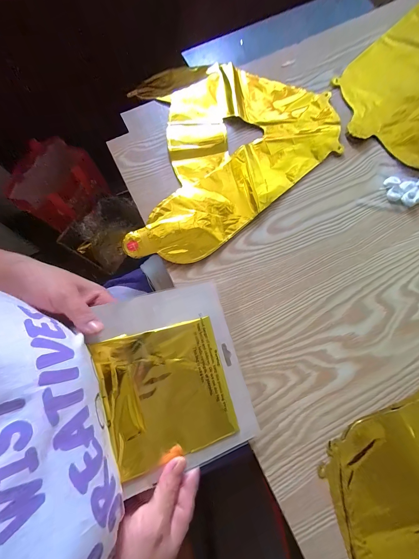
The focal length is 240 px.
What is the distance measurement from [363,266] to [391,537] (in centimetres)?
33.3

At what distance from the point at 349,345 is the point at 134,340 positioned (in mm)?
283

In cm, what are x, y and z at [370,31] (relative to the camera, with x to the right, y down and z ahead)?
(30.5, -46.9, 44.6)

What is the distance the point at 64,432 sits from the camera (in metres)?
0.17

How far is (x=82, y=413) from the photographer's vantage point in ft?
0.60

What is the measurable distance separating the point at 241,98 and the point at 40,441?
50.9 centimetres

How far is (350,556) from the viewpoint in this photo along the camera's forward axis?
0.27m

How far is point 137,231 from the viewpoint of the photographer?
34.0 centimetres

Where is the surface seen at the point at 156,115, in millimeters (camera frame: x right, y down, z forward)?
(-90, -280, 402)

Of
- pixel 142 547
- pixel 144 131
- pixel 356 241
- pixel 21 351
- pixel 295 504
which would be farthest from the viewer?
pixel 144 131

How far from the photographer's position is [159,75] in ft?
1.47

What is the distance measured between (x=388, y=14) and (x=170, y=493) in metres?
0.84

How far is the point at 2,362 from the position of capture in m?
0.15

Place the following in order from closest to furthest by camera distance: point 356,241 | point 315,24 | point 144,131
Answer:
point 356,241, point 144,131, point 315,24

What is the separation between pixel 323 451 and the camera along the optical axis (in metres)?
0.29

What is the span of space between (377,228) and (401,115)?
0.750ft

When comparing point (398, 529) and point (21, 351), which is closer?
point (21, 351)

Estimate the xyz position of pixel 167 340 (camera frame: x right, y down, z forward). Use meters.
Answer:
(-0.049, 0.070, 0.269)

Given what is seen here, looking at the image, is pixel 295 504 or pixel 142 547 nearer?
pixel 142 547

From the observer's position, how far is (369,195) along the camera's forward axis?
0.38 m

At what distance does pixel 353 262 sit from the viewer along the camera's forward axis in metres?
0.35

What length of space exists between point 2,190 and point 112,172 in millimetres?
347
